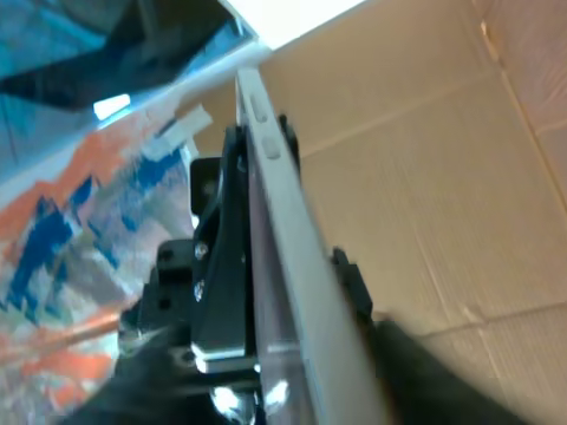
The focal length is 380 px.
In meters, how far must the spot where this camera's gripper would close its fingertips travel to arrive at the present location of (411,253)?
0.639

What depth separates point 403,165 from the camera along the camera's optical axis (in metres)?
0.689

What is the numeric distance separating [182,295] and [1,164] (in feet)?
3.444

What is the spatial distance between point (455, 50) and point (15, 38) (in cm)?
72.1

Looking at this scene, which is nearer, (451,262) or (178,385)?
(178,385)

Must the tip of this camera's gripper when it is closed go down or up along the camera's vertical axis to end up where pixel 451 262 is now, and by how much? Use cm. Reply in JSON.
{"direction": "down", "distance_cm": 5.1}

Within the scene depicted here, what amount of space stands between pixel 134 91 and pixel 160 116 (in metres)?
0.080

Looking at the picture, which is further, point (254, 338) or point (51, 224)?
point (51, 224)

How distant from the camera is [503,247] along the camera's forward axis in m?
0.645

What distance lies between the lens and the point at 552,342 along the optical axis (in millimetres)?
628

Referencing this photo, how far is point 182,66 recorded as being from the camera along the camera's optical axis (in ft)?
2.672

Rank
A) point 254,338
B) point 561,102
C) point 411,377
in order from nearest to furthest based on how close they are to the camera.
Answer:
point 411,377 < point 254,338 < point 561,102

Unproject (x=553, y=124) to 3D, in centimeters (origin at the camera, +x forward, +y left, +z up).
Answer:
(53.7, -36.3, 11.9)

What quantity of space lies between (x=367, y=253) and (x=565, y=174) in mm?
314

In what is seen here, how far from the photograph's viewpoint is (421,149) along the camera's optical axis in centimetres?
67.9

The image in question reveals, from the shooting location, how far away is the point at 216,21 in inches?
28.08

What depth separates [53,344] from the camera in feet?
3.196

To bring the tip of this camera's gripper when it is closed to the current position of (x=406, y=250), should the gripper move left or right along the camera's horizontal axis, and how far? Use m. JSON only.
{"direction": "right", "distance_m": 0.223}

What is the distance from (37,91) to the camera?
2.357 ft

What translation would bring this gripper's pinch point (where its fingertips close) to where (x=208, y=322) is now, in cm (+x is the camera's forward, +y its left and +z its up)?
(2.9, 1.8, -0.2)

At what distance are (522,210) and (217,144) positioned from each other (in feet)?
1.852

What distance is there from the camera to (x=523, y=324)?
640 mm

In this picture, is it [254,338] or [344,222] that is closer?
[254,338]

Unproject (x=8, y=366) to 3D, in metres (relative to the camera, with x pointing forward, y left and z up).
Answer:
(1.029, 0.777, -0.437)

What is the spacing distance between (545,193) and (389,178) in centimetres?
23.6

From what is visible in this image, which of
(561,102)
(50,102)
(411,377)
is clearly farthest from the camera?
(50,102)

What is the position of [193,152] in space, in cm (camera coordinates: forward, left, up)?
(82.2, 19.7, 12.9)
